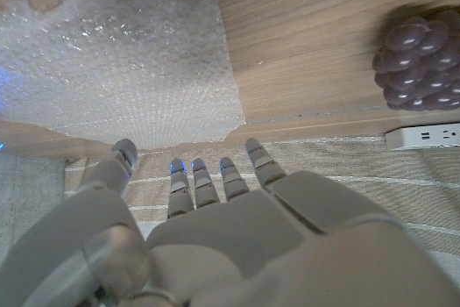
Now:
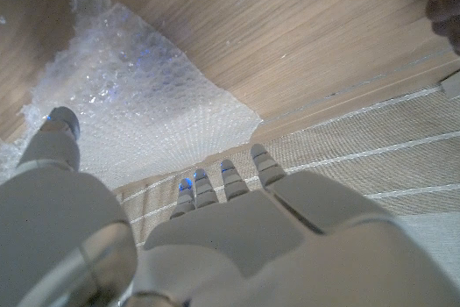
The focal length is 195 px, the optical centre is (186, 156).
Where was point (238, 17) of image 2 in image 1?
[224, 8]
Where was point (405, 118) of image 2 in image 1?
[352, 156]
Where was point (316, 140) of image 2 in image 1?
[279, 155]
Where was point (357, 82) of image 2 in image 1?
[321, 111]
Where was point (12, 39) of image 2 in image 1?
out of view
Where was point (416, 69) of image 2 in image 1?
[368, 115]
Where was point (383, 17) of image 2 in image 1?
[345, 56]
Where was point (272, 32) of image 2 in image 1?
[253, 35]
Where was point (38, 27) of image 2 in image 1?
out of view
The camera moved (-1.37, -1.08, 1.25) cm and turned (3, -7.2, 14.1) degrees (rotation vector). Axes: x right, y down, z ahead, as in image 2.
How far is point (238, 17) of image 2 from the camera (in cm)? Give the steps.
In image 1: (224, 8)
Lens distortion: small, but non-square pixels can throw off triangulation
Estimated depth ≈ 12.9 cm
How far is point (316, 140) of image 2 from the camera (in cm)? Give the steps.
In image 1: (279, 155)
Lens distortion: small
Without the rotation = (279, 155) rotated by (-3, 7.2, -14.1) degrees = (309, 138)
Disparity in x = 309 - 316 = -7 px, too small to triangulate
Estimated depth ≈ 59.3 cm
